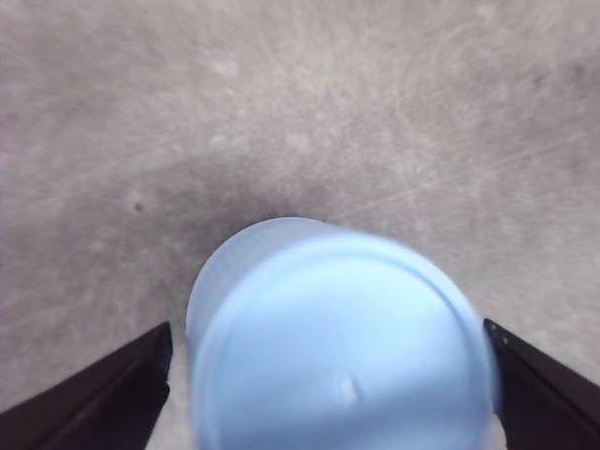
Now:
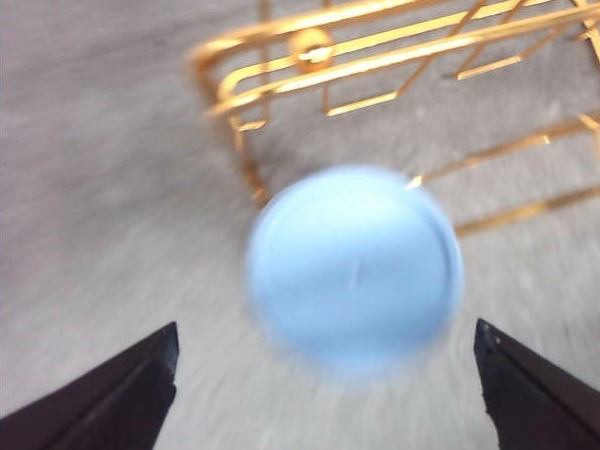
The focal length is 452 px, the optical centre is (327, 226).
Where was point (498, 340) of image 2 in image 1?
on the gripper
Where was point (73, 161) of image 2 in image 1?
out of view
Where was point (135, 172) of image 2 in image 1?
out of view
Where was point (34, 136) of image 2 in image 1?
out of view
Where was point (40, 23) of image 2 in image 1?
out of view
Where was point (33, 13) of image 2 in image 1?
out of view
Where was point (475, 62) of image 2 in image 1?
out of view
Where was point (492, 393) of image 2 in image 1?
on the gripper
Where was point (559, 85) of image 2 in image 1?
out of view
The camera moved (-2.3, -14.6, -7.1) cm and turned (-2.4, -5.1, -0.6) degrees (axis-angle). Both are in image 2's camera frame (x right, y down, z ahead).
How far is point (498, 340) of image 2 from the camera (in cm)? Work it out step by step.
In image 1: it moves with the camera, so can't triangulate
Estimated depth ≈ 11.2 cm
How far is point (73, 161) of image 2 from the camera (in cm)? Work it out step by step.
In image 1: out of view, so can't triangulate
Estimated depth ≈ 25.9 cm
